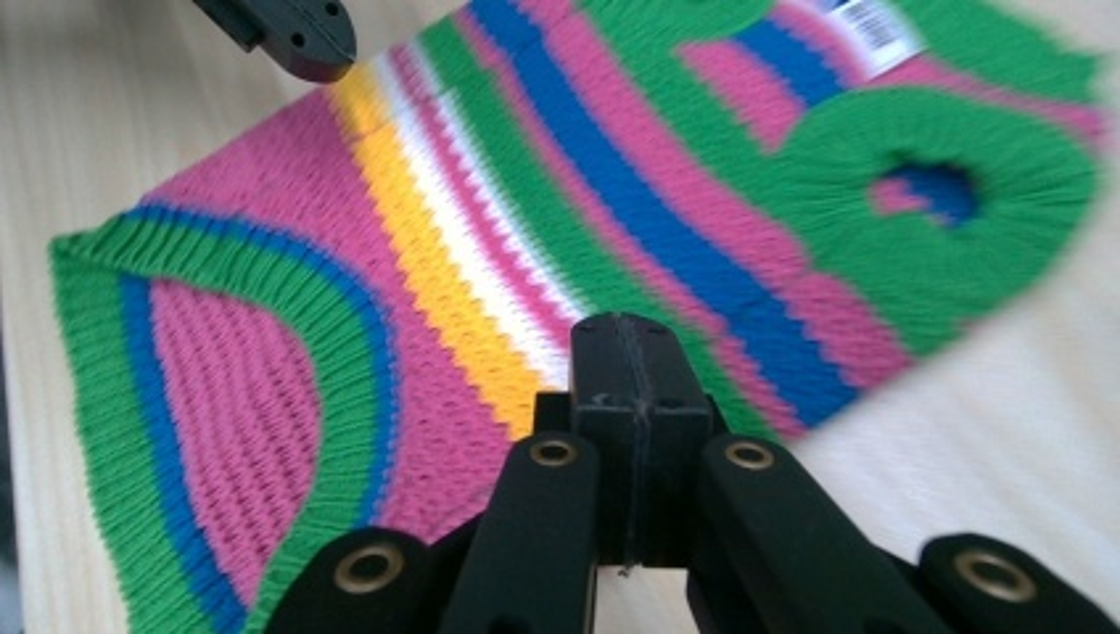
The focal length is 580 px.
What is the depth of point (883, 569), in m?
0.051
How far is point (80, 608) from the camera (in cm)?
14.5
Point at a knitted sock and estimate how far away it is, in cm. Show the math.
Position in the image: (674, 162)
Edges: (78, 418), (1082, 58)
Span in pixels = sqrt((1082 - 78)**2 + (418 - 58)**2) = 1067 px
Actual span ~ 29.2 cm
Distance = focal length * actual span / span in pixels = 580 * 29.2 / 1067 = 15.9 cm
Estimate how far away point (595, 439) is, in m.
0.076
